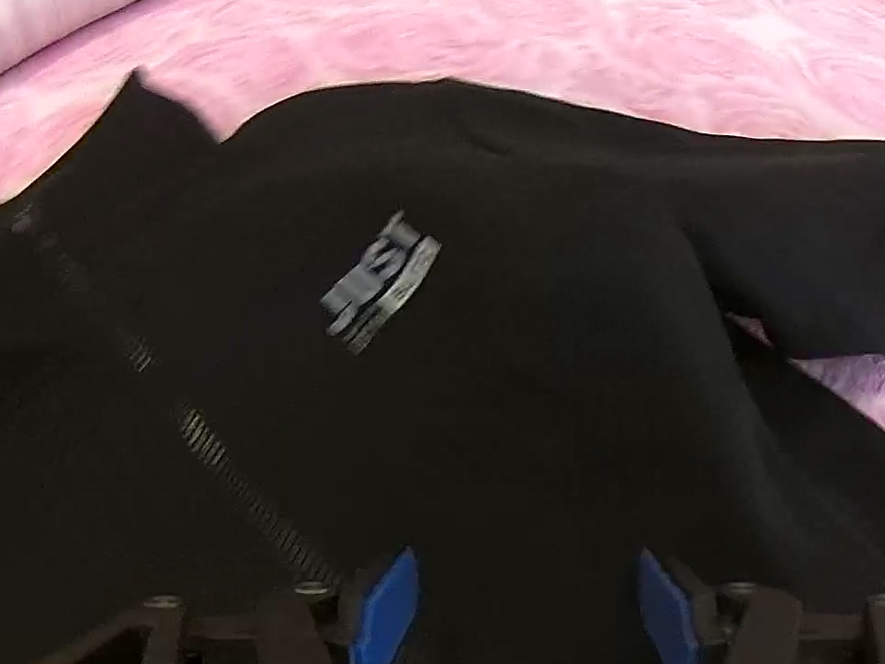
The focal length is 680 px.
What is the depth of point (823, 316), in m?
0.264
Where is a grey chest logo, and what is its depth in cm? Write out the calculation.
Pixel: (383, 285)
Edges: (332, 337), (422, 233)
Size in pixels = sqrt((422 - 332)^2 + (337 - 233)^2) = 138 px
Physical size: about 5.2 cm
Depth = focal length * physical size / size in pixels = 680 * 5.2 / 138 = 25.6 cm
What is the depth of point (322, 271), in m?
0.249
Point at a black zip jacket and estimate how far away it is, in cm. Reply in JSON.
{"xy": [507, 377], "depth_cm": 23.0}
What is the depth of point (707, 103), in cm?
40.2
